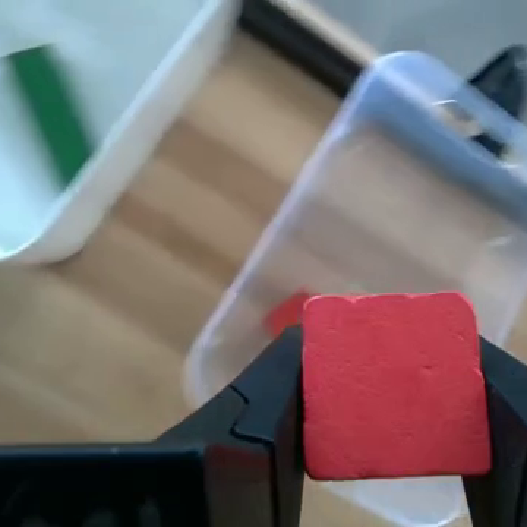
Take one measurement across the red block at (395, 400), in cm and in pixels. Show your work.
Actual size ~ 3.0 cm
Edges: (393, 295), (398, 478)
Size in the image = sqrt((398 - 393)**2 + (478 - 295)**2) = 183 px
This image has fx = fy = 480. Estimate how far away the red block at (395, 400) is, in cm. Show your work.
Distance = focal length * actual size / size in the image = 480 * 3.0 / 183 = 7.9 cm
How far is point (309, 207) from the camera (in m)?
0.30
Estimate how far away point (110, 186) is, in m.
0.24
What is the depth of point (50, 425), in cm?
24.5
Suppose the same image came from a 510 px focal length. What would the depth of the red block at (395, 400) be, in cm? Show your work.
Distance = focal length * actual size / size in the image = 510 * 3.0 / 183 = 8.4 cm
